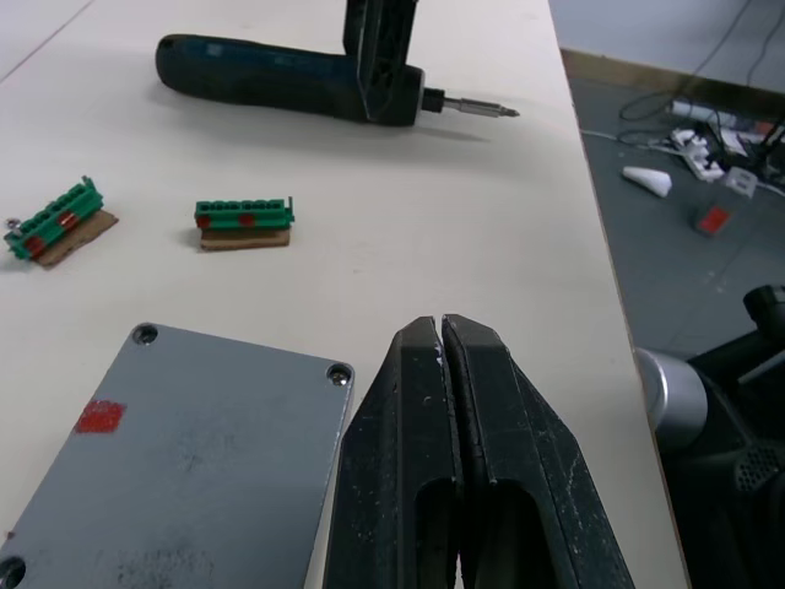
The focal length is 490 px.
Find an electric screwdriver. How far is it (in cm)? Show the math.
Position in the image: (214, 68)
Endpoints: (156, 59), (516, 111)
Size in pixels = sqrt((516 - 156)^2 + (111 - 59)^2) = 364 px
True size: about 22.4 cm
Depth = focal length * true size / size in pixels = 490 * 22.4 / 364 = 30.2 cm
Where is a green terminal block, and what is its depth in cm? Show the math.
Position in the image: (39, 232)
Endpoints: (14, 251), (95, 190)
Size in pixels = sqrt((95 - 14)^2 + (251 - 190)^2) = 101 px
True size: about 4.4 cm
Depth = focal length * true size / size in pixels = 490 * 4.4 / 101 = 21.3 cm
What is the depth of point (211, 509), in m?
0.117
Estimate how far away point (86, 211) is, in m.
0.232
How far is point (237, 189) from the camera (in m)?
0.262
